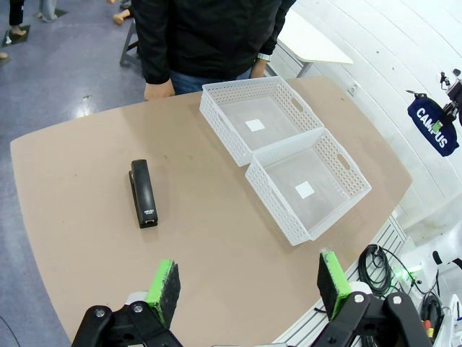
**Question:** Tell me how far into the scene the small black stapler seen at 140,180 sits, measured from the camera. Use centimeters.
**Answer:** 42.7 cm.

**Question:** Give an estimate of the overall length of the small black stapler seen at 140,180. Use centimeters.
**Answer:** 11.8 cm.

